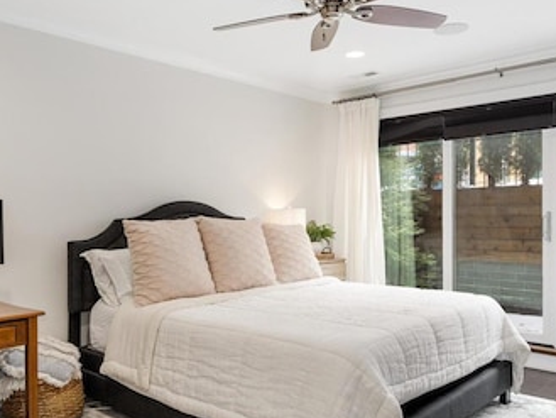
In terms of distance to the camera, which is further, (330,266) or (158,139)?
(330,266)

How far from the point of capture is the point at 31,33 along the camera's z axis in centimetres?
332

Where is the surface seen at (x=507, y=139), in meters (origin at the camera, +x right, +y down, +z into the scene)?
(1.99, -0.61, 4.81)

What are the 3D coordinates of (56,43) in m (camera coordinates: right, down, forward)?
(-1.52, -1.13, 3.46)

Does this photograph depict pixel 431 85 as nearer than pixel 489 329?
No

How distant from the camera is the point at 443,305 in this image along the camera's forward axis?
10.2 feet

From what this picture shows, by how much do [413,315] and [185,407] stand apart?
128 centimetres

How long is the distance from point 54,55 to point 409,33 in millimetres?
2495

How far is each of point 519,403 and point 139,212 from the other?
115 inches

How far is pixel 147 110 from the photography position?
159 inches

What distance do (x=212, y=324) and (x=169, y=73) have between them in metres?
2.34

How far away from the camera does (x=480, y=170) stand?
16.3 feet

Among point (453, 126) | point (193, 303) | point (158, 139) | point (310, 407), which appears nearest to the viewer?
point (310, 407)

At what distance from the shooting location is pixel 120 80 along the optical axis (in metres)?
3.85

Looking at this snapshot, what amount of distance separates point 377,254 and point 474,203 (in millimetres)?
999

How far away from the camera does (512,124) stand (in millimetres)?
4686

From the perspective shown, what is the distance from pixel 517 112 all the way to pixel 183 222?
9.82 ft

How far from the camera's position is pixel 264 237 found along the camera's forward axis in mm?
4161

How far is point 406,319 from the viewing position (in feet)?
9.09

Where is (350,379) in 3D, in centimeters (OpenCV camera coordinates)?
(28, 69, 216)

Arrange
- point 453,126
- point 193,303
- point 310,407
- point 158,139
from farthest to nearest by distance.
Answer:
point 453,126 > point 158,139 > point 193,303 > point 310,407

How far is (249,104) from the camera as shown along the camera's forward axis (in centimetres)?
494
